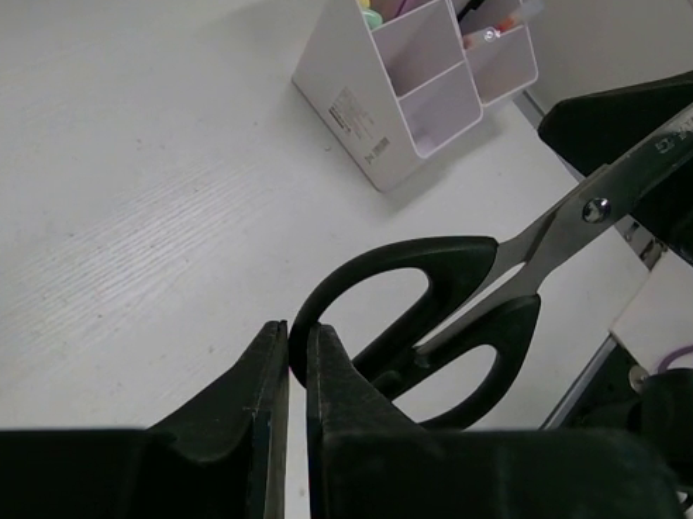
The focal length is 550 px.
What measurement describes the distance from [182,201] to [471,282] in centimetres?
33.8

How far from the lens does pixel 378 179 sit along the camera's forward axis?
503 millimetres

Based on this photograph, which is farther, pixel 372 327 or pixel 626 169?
pixel 372 327

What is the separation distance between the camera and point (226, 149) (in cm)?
46.4

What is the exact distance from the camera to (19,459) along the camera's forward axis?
0.104 feet

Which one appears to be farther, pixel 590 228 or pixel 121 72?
pixel 121 72

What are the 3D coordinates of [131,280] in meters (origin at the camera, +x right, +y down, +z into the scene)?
(-0.158, 0.016, 0.397)

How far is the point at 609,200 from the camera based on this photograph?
138 mm

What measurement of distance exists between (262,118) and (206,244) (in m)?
0.131

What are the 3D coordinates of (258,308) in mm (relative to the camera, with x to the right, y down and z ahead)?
(-69, 39, 430)

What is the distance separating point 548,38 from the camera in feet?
2.135

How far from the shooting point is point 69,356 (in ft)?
1.196

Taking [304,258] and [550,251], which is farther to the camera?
[304,258]

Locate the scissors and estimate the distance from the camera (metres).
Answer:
(461,314), 0.148 metres

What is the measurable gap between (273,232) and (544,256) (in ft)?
1.100

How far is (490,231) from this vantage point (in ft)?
1.815

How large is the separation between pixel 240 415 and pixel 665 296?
65.1 cm

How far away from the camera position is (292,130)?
0.497 meters
